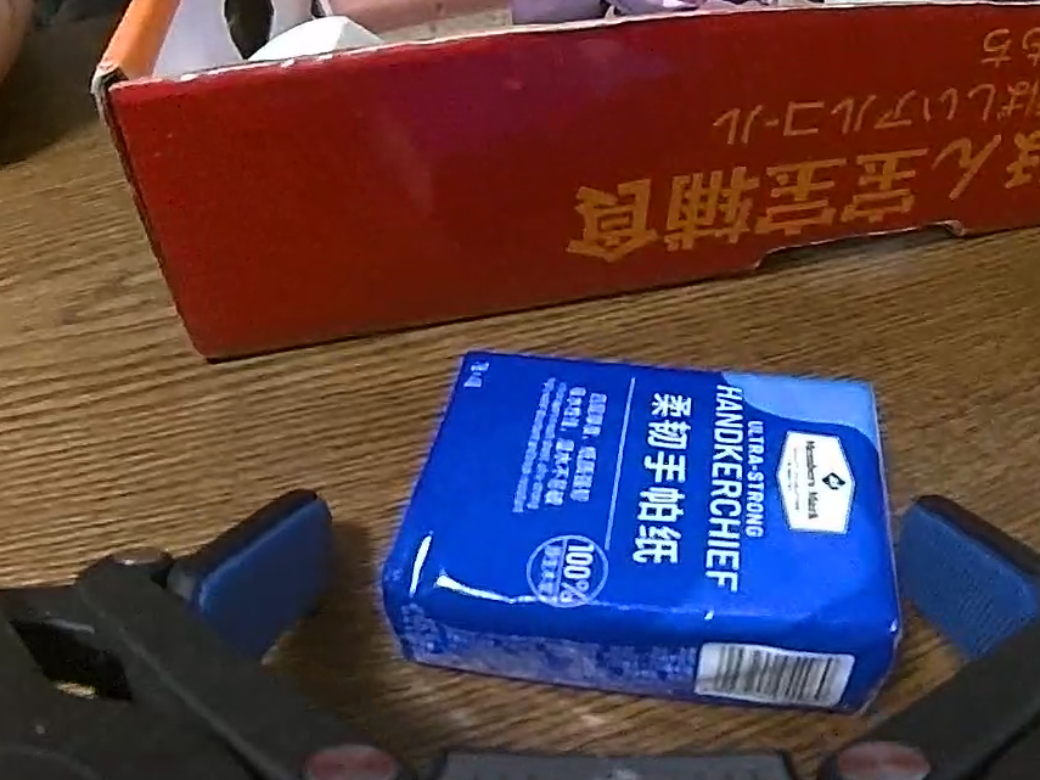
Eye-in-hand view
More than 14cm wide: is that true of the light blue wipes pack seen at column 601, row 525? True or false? false
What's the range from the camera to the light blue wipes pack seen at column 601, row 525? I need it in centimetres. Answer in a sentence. Looking through the camera, the light blue wipes pack seen at column 601, row 525 is about 12.6cm away.
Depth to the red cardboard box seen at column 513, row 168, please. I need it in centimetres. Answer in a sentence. In this image, the depth of the red cardboard box seen at column 513, row 168 is roughly 17.7cm.
